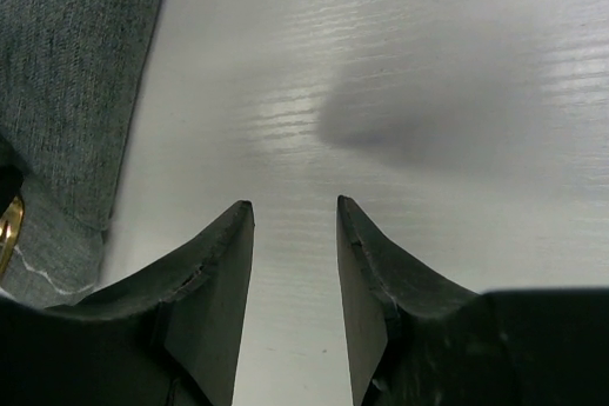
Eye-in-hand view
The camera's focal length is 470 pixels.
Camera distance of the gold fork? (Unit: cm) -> Roughly 23 cm.
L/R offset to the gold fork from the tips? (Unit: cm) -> I'd say 14 cm to the left.
